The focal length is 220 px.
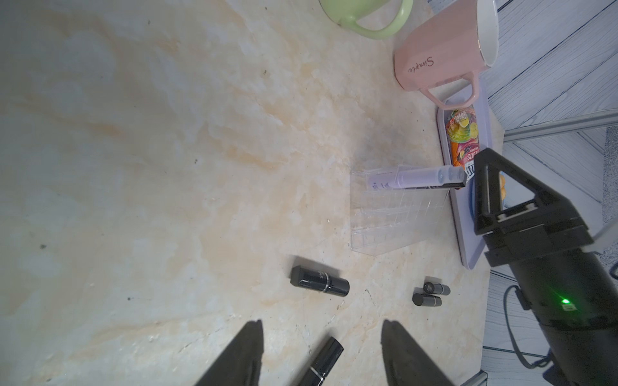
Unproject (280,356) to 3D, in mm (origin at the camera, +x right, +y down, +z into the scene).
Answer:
(-37, 145, 220)

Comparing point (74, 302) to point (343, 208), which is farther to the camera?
point (343, 208)

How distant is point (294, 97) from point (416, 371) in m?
0.22

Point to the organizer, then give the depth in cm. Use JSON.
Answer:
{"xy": [394, 214], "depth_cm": 33.4}

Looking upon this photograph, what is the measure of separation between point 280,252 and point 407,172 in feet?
0.49

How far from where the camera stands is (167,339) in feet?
0.53

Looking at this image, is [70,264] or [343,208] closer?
[70,264]

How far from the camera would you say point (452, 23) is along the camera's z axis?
249 millimetres

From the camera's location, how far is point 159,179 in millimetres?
156

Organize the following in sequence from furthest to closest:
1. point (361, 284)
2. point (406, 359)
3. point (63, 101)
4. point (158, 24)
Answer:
1. point (361, 284)
2. point (158, 24)
3. point (63, 101)
4. point (406, 359)

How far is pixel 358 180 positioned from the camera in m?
0.28

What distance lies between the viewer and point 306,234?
23.7 centimetres

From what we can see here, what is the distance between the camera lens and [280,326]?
0.22m

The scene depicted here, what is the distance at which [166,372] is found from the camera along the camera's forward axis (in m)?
0.16

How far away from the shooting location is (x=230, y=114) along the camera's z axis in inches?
7.28

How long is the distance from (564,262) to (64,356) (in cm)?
35.0

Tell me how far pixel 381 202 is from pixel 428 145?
0.17 meters

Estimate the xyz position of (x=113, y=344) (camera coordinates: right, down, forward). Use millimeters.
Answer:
(-135, 87, 143)
